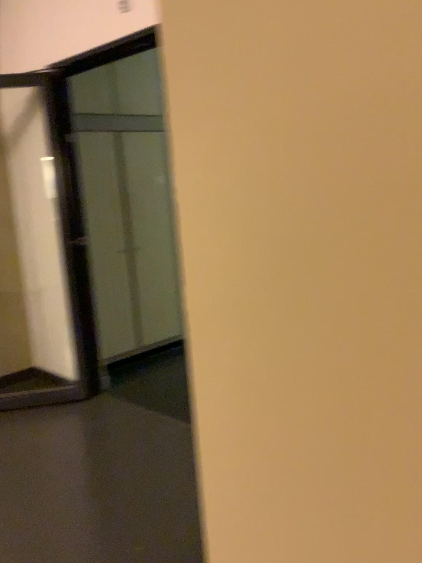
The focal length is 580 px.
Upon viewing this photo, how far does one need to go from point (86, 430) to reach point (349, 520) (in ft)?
9.46

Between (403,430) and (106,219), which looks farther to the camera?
(106,219)

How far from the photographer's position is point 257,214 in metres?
0.86

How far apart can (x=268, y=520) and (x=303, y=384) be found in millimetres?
269

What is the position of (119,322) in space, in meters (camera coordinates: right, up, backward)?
(-0.67, -0.30, -4.27)

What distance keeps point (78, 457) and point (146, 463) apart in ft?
1.33

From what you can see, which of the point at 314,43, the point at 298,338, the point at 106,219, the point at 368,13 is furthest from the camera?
the point at 106,219

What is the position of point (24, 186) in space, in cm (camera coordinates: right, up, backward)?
(-135, 68, -420)

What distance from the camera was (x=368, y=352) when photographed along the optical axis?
0.77m

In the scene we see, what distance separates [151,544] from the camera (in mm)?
2376

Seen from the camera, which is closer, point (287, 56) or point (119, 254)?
point (287, 56)

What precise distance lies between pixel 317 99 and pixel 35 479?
276cm

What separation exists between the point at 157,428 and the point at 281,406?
2680 mm

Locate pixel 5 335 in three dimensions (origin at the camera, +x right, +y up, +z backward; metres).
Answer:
(-1.53, -0.40, -4.36)

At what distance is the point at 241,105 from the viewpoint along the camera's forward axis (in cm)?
85

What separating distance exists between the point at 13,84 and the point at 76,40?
56 cm

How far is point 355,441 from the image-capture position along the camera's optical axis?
82cm

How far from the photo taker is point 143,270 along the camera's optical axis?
451cm

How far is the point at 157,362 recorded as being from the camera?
4565 millimetres

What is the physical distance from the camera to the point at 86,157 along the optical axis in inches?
173

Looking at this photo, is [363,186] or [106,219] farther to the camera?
[106,219]

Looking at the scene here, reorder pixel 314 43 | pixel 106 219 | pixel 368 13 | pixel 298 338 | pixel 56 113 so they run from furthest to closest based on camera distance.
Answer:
1. pixel 106 219
2. pixel 56 113
3. pixel 298 338
4. pixel 314 43
5. pixel 368 13

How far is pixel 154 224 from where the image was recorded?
4.59 metres
